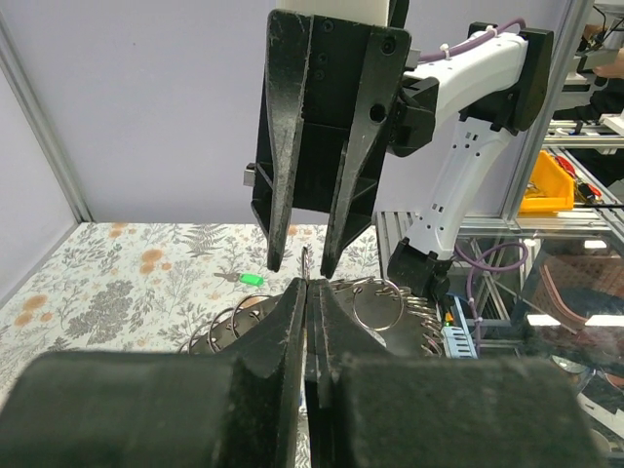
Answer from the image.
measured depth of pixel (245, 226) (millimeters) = 874
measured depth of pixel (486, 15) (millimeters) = 647
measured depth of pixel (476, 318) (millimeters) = 633
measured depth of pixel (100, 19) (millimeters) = 688
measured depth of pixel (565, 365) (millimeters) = 579
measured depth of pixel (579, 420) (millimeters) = 31
